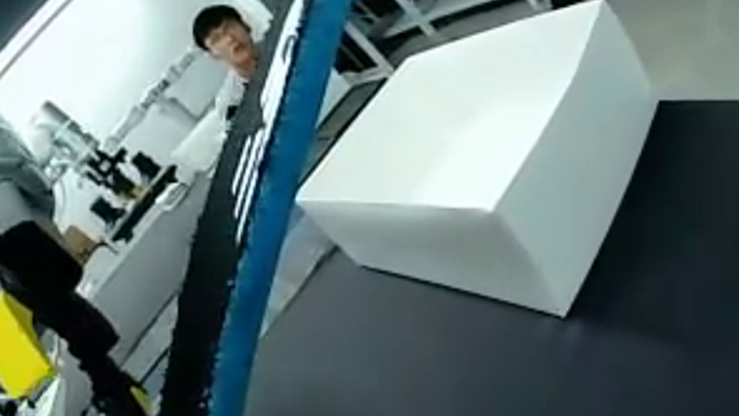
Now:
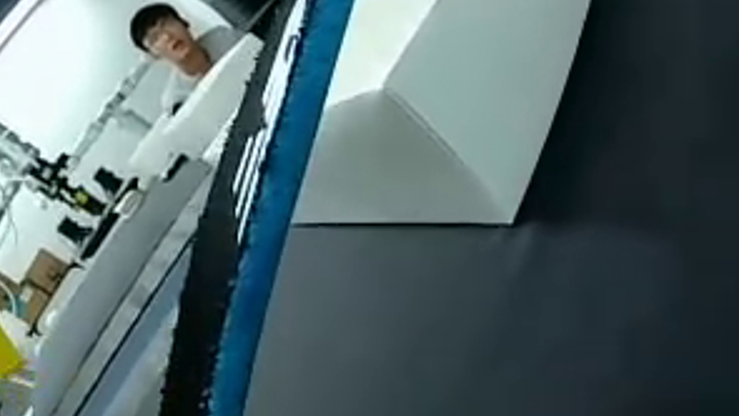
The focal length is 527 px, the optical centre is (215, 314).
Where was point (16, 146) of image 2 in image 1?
[77, 137]
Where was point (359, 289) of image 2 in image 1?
[429, 344]
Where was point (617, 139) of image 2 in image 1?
[658, 261]
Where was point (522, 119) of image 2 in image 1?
[586, 230]
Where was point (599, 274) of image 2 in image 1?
[627, 375]
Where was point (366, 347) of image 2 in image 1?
[435, 397]
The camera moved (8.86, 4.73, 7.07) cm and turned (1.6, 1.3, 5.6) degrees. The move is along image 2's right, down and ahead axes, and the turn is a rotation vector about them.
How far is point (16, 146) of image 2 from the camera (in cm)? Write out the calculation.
In image 1: (77, 137)
Lens distortion: too large to triangulate
Depth by eye: about 141.6 cm
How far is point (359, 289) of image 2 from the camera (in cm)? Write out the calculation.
In image 1: (429, 344)
Lens distortion: too large to triangulate
Depth by eye: about 45.6 cm
